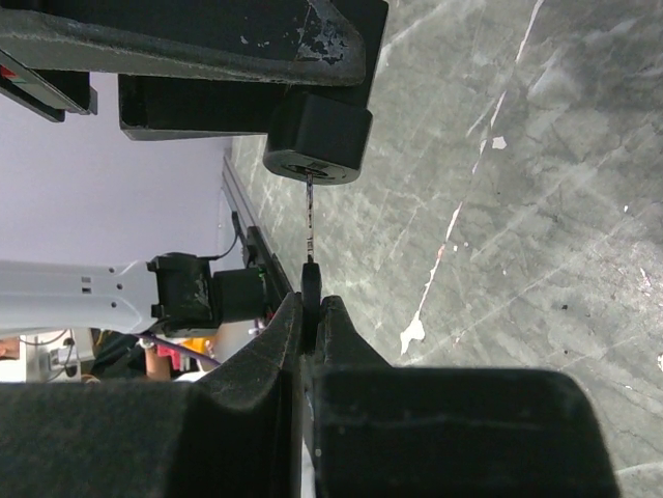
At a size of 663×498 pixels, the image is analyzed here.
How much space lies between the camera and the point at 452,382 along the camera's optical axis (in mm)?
33

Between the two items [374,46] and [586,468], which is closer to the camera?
[586,468]

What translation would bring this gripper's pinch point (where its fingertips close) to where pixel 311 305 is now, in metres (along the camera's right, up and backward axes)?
(-0.002, 0.002, 0.022)

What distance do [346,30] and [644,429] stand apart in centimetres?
16.6

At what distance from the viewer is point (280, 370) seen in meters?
0.082

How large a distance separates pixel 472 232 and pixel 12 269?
0.370 metres

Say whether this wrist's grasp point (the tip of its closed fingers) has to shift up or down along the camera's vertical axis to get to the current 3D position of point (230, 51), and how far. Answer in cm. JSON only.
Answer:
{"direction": "up", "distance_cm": 6.4}

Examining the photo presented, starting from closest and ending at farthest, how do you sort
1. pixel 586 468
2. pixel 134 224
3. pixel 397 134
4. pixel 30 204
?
pixel 586 468 < pixel 397 134 < pixel 30 204 < pixel 134 224

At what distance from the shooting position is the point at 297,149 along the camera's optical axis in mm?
119

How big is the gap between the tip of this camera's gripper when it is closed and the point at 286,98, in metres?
0.065

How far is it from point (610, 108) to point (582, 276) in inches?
2.49

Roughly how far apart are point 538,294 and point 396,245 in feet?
0.376

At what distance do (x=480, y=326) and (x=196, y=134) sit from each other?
16.3 centimetres

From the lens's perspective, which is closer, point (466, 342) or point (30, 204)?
point (466, 342)

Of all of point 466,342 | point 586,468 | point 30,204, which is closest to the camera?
point 586,468

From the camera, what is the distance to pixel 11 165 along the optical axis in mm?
630

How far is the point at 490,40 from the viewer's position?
0.208 m

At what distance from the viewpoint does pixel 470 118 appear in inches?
8.82

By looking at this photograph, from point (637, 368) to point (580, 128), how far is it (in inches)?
3.58

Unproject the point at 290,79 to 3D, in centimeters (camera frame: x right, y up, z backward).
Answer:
(-1.0, 4.2, -11.1)

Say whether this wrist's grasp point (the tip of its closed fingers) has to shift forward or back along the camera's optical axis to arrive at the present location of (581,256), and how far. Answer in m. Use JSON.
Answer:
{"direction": "forward", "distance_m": 0.025}

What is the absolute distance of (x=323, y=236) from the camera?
0.403 meters

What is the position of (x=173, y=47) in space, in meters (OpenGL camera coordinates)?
(-0.035, 0.044, -0.099)

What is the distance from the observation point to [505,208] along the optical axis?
20.8 cm

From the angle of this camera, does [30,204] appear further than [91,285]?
Yes

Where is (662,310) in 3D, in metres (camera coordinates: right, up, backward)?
(0.111, -0.021, -0.148)

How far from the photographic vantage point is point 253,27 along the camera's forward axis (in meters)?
0.107
